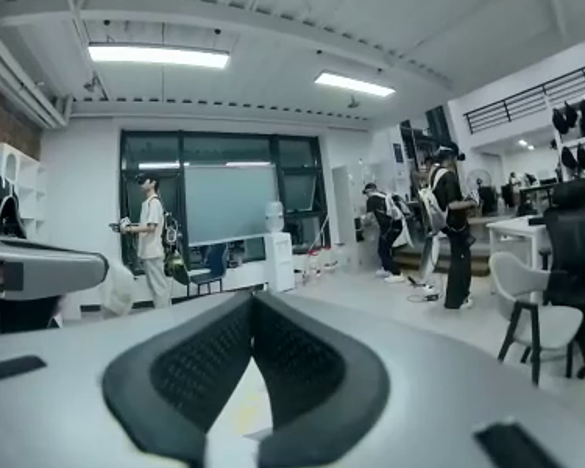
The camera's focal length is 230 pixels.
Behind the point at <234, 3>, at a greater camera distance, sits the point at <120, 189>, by 5.0 feet.
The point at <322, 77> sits 6.8 feet from the camera.
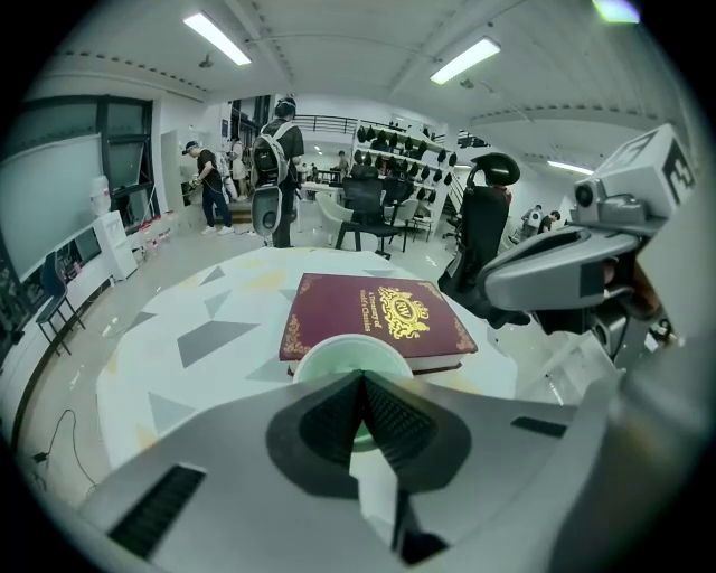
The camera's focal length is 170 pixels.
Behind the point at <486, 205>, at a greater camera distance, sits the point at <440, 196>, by 7.9 feet.
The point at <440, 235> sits 12.0 feet from the camera.
